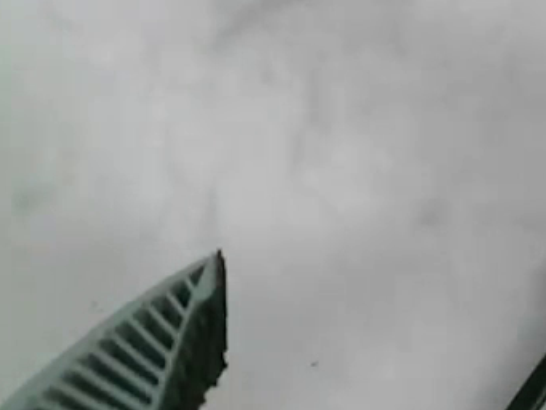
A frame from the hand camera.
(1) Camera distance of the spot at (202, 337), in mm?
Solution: Looking through the camera, the spot at (202, 337) is about 110 millimetres away.
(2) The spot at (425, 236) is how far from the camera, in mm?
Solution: In camera coordinates, the spot at (425, 236) has a depth of 170 millimetres.
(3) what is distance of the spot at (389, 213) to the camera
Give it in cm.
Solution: The estimated depth of the spot at (389, 213) from the camera is 17.3 centimetres.
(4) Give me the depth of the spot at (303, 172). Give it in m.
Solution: The range from the camera to the spot at (303, 172) is 0.180 metres.
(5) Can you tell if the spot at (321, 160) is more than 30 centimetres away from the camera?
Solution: no
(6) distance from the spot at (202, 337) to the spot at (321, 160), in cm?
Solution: The spot at (202, 337) and the spot at (321, 160) sit about 7.9 centimetres from each other.
